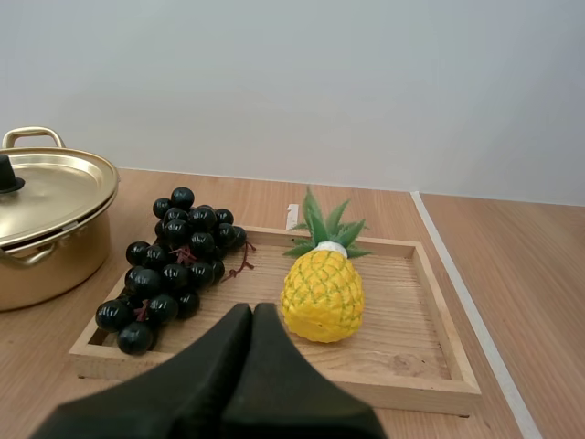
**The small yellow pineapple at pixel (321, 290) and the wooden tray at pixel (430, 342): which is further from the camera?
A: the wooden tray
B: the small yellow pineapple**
A

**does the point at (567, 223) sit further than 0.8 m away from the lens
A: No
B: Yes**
A

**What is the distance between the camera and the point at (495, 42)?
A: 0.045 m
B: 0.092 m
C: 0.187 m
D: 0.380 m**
D

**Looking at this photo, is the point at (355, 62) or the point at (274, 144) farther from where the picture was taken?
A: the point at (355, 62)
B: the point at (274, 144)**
B

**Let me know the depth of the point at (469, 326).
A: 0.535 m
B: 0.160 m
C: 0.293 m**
C

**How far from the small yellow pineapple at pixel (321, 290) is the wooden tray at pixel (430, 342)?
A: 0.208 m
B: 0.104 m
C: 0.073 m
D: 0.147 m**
B

